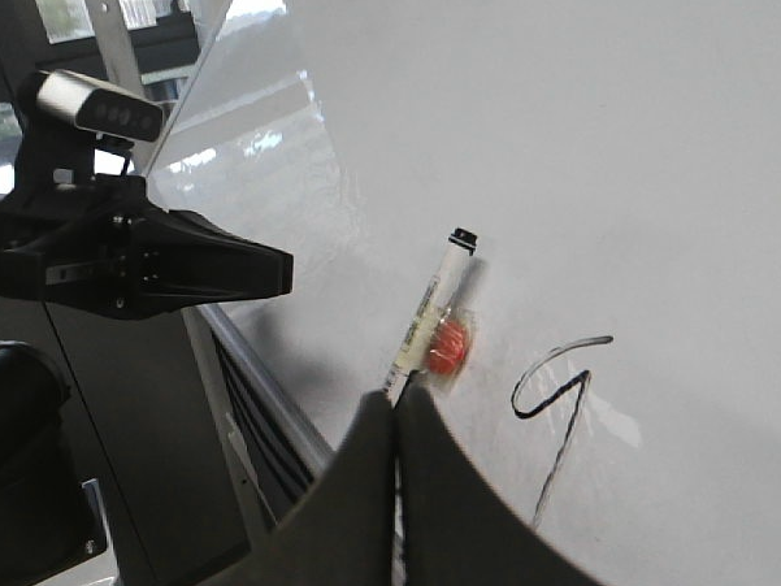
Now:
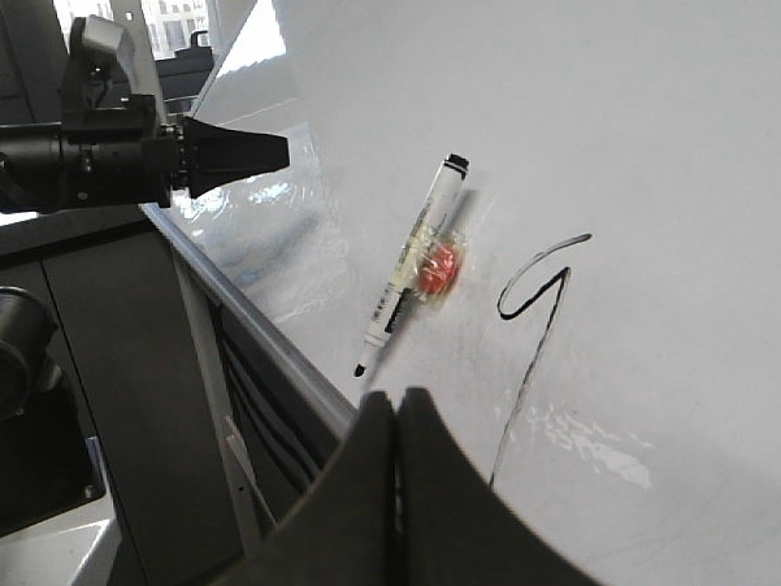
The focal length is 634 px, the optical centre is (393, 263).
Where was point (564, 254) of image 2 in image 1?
[583, 354]
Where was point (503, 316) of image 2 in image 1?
[518, 413]
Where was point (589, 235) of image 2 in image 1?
[610, 338]
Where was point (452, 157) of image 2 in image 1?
[459, 232]
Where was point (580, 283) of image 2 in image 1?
[601, 392]
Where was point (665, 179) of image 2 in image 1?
[694, 288]
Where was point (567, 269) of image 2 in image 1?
[586, 373]
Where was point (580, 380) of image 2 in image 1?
[603, 504]
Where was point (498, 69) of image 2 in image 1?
[505, 122]
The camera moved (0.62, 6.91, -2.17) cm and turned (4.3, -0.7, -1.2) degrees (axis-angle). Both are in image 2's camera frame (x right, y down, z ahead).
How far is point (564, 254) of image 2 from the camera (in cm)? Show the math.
Match in image 1: (583, 354)
Lens distortion: small
Corrected for the turn = (583, 354) rotated by (-4.3, 0.7, 1.2) degrees = (592, 408)
Shift in y = 408 - 254 = 154 px
Pixels from centre = 408 - 263 = 145 px
Depth = (focal length × move down - pixels from centre × move ahead) / shift = (634 × 6.91 - 145 × (-2.17)) / 154 = (4380.94 - (-314.65)) / 154 = 4695.59 / 154 = 30.5 cm
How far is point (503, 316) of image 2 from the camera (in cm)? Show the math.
Match in image 1: (518, 413)
Lens distortion: small
Corrected for the turn = (518, 413) rotated by (-4.3, 0.7, 1.2) degrees = (525, 467)
Shift in y = 467 - 316 = 151 px
Pixels from centre = 467 - 263 = 204 px
Depth = (focal length × move down - pixels from centre × move ahead) / shift = (634 × 6.91 - 204 × (-2.17)) / 151 = (4380.94 - (-442.68)) / 151 = 4823.62 / 151 = 31.9 cm
